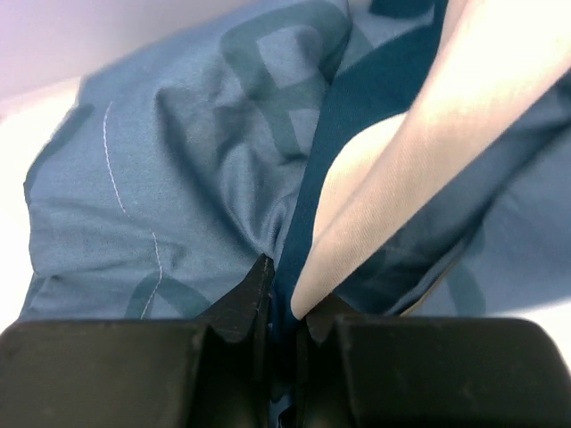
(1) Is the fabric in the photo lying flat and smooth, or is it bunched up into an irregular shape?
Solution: Bunched up and irregular
(2) What's the spatial distance between the surface at column 221, row 286 and the crumpled blue cloth placemat at column 170, row 170? Measure in cm. Leave out the unit.
Solution: 5
(3) How far apart, point to point, are the surface at column 559, row 140 and the surface at column 169, row 252? Measure in cm. Leave out the unit.
Solution: 18
(4) The surface at column 24, row 200 from the surface at column 547, row 268, distance? Measure in cm. Leave out the unit.
Solution: 24
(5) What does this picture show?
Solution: A close-up of a dark gripper at a crumpled blue fabric item with a cream-coloured part, against a pale surface.
